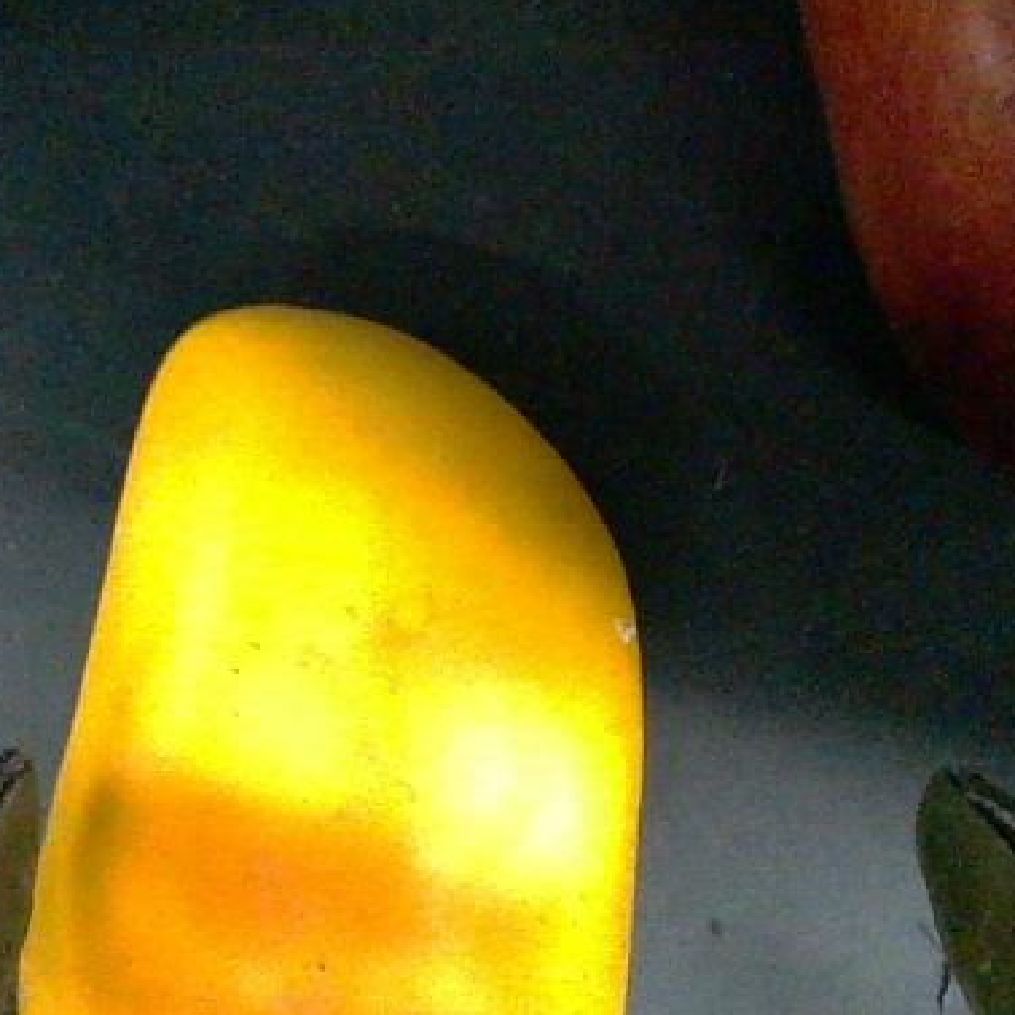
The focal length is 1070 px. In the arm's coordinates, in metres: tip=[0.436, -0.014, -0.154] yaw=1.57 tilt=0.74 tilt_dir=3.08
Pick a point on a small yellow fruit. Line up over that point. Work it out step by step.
Small yellow fruit: pixel (326, 949)
Where the gripper would land: (474, 798)
Error right in the picture ≈ -0.014 m
Error up in the picture ≈ -0.013 m
Picture right, in the arm's axes = (cos(yaw), sin(yaw)) = (cos(1.57), sin(1.57)) = (0.001, 1.000)
Picture up, in the arm's axes = (-sin(yaw), cos(yaw)) = (-1.000, 0.001)
Move = error right × picture right + error up × picture up = -0.014 × (0.001, 1.000) + (-0.013) × (-1.000, 0.001) = (0.013, -0.014) m
Target = tip + move = (0.436, -0.014) + (0.013, -0.014) = (0.449, -0.028) m
Distance to move = √(0.013² + (-0.014)²) = 0.019 m
Already lined up (within 0.02 m)? 0.019 < 0.02, so yes
